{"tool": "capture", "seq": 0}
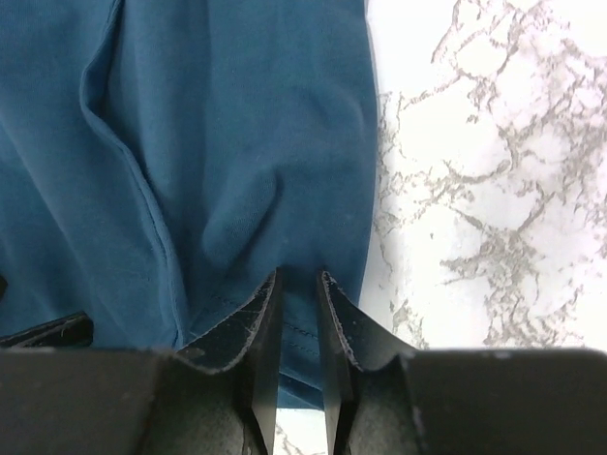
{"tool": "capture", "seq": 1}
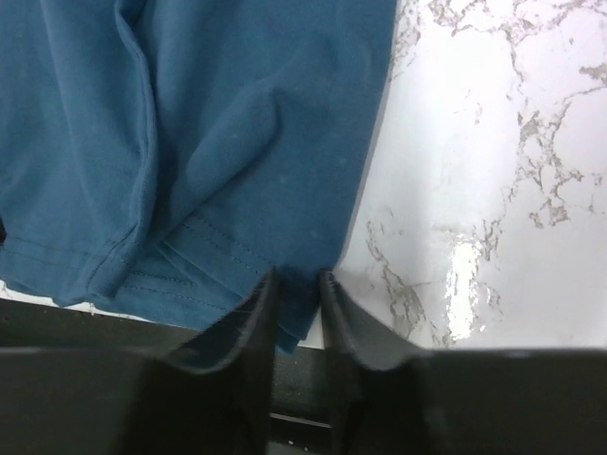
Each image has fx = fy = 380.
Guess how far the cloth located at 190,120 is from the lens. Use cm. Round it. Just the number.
15
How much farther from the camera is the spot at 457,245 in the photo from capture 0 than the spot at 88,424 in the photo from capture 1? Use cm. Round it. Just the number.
11
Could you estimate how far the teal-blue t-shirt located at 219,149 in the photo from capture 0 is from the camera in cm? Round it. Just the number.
15
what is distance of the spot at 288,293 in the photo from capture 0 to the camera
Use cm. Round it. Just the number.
15
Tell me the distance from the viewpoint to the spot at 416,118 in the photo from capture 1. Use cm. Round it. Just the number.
15
